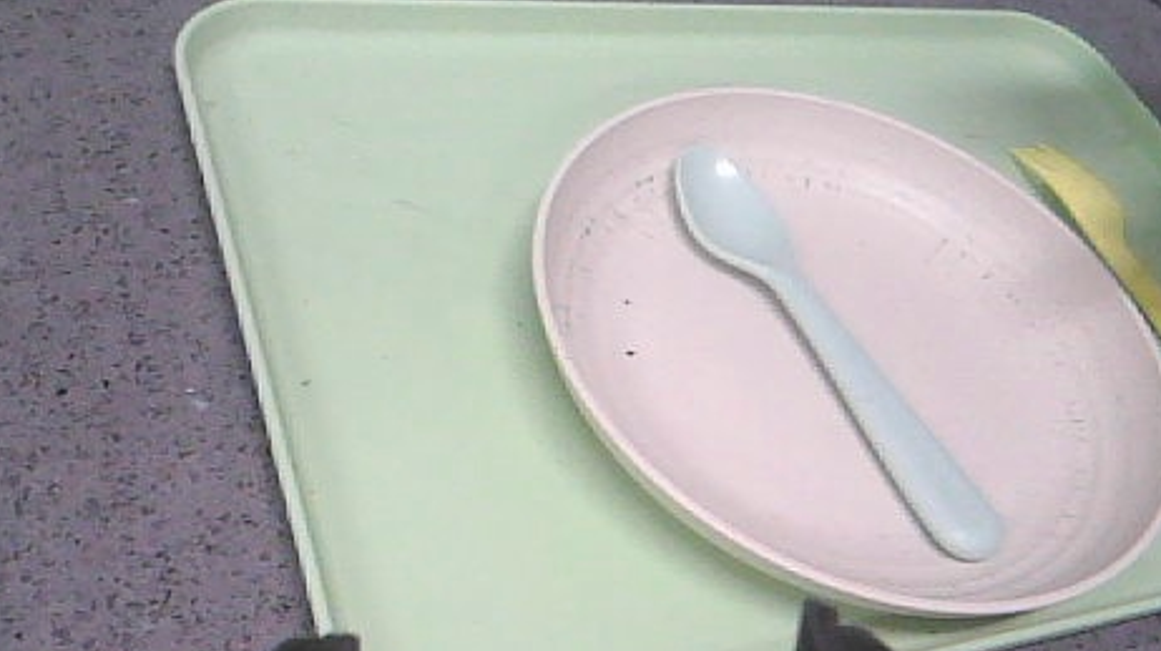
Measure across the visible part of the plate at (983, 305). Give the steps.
Real span ≈ 19.3 cm
Edges: (548, 186), (1159, 525)
Span in the image = sqrt((1159 - 548)^2 + (525 - 186)^2) = 699 px
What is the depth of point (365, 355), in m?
0.339
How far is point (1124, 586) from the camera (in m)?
0.356
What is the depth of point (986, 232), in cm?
41.9
